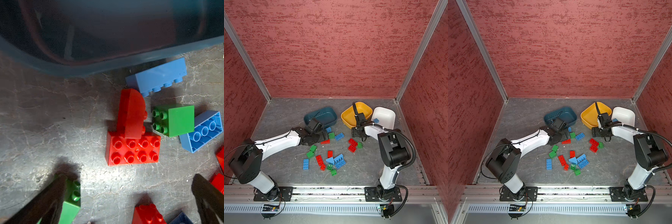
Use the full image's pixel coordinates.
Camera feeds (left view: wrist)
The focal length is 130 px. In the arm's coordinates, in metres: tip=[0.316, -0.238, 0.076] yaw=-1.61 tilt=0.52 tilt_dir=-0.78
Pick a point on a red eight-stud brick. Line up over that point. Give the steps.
Red eight-stud brick: pixel (132, 150)
Spot straight below the gripper: (111, 155)
Error right in the picture ≈ 0.025 m
Error up in the picture ≈ 0.001 m
Picture right, in the arm's axes = (cos(yaw), sin(yaw)) = (cos(-1.61), sin(-1.61)) = (-0.039, -0.999)
Picture up, in the arm's axes = (-sin(yaw), cos(yaw)) = (0.999, -0.039)
Move = error right * picture right + error up * picture up = 0.025 * (-0.039, -0.999) + 0.001 * (0.999, -0.039) = (0.000, -0.025) m
Target = tip + move = (0.316, -0.238) + (0.000, -0.025) = (0.316, -0.263) m
Distance to move = sqrt(0.000^2 + (-0.025)^2) = 0.025 m
Lined up to begin with (within 0.02 m)? 0.025 >= 0.02, so no
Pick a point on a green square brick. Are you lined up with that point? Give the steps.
Green square brick: pixel (174, 120)
Spot straight below the gripper: (111, 155)
Error right in the picture ≈ 0.072 m
Error up in the picture ≈ 0.033 m
Picture right, in the arm's axes = (cos(yaw), sin(yaw)) = (cos(-1.61), sin(-1.61)) = (-0.039, -0.999)
Picture up, in the arm's axes = (-sin(yaw), cos(yaw)) = (0.999, -0.039)
Move = error right * picture right + error up * picture up = 0.072 * (-0.039, -0.999) + 0.033 * (0.999, -0.039) = (0.030, -0.073) m
Target = tip + move = (0.316, -0.238) + (0.030, -0.073) = (0.346, -0.311) m
Distance to move = sqrt(0.030^2 + (-0.073)^2) = 0.079 m
Lined up (within 0.02 m)? 0.079 >= 0.02, so no
